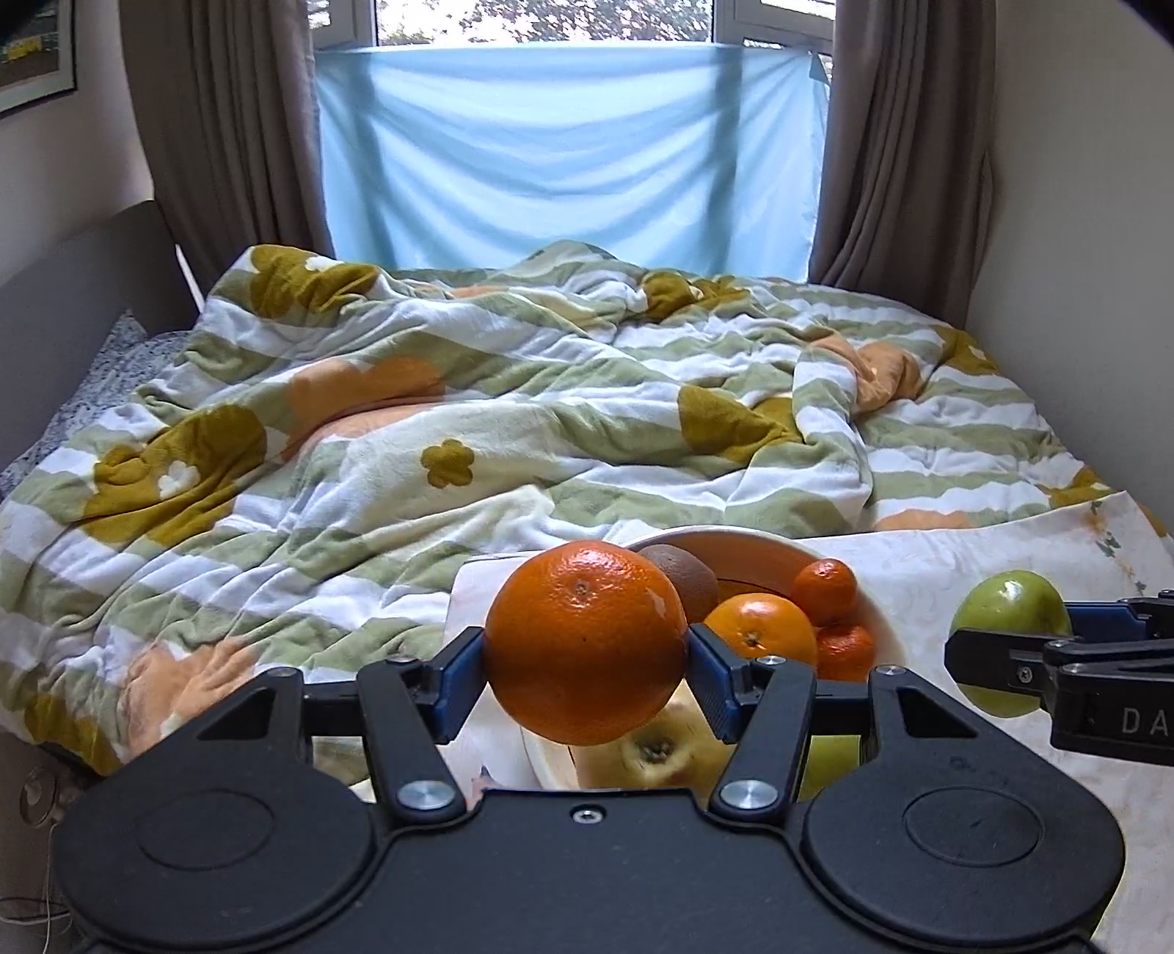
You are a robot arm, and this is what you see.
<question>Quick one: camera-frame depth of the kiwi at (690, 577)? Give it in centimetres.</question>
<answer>Maybe 26 cm.</answer>
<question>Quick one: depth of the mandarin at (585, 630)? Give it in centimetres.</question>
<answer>Maybe 12 cm.</answer>
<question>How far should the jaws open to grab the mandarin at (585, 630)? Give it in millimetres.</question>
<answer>Around 52 mm, I'd say.</answer>
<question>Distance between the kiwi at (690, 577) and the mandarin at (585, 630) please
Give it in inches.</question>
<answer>Close to 6 in.</answer>
